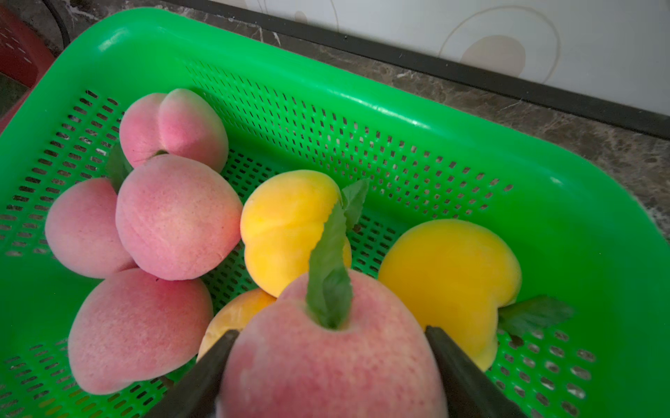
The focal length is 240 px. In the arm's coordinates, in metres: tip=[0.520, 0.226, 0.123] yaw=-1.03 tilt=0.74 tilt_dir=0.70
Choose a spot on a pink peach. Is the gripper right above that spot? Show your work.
Pink peach: at (326, 372)
Where the gripper would land: (335, 340)
Error right in the picture: about 0.003 m
Error up in the picture: about 0.002 m
Picture right, in the arm's axes = (cos(yaw), sin(yaw)) = (cos(-1.03), sin(-1.03)) = (0.515, -0.857)
Picture up, in the arm's axes = (-sin(yaw), cos(yaw)) = (0.857, 0.515)
Move = error right * picture right + error up * picture up = 0.003 * (0.515, -0.857) + 0.002 * (0.857, 0.515) = (0.003, -0.002) m
Target = tip + move = (0.520, 0.226) + (0.003, -0.002) = (0.523, 0.224) m
Length of the move = sqrt(0.003^2 + (-0.002)^2) = 0.004 m
Lined up (within 0.02 m)? 0.004 < 0.02, so yes
